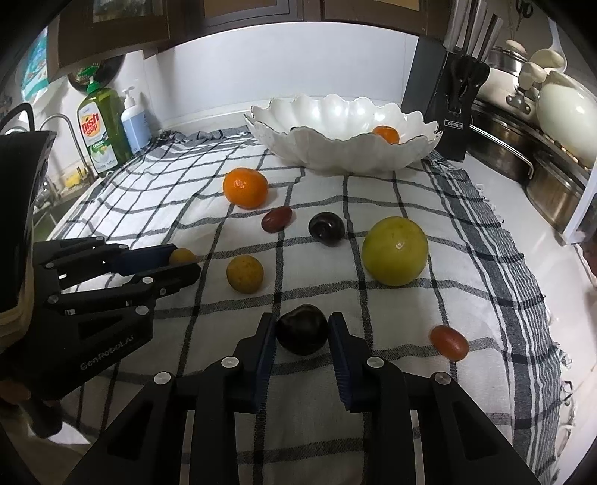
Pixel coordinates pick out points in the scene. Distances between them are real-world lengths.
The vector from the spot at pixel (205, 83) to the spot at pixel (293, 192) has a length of 39.5 cm.
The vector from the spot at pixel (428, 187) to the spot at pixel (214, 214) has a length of 25.8 cm.
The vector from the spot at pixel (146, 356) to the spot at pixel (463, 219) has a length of 32.1 cm.
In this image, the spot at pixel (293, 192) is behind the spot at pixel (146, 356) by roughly 12.1 cm.
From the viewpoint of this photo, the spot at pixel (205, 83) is 36.8 cm away.
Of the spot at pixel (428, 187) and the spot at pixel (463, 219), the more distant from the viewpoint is the spot at pixel (428, 187).
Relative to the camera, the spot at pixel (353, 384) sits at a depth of 6.6 cm.
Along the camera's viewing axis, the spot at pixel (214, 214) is 22.5 cm out.
